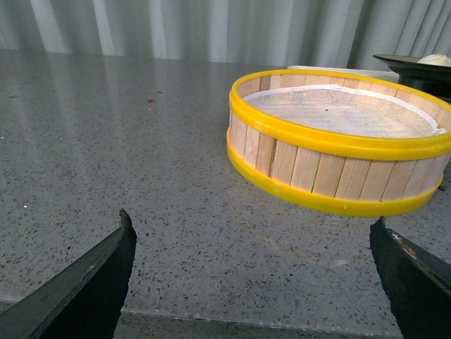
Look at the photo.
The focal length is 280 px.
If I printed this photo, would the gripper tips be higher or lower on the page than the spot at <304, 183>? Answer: lower
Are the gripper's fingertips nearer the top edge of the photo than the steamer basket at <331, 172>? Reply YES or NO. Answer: NO
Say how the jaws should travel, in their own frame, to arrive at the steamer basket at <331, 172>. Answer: 7.1 cm right, 3.6 cm down and 10.6 cm forward
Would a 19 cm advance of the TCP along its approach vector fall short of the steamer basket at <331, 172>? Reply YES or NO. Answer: NO
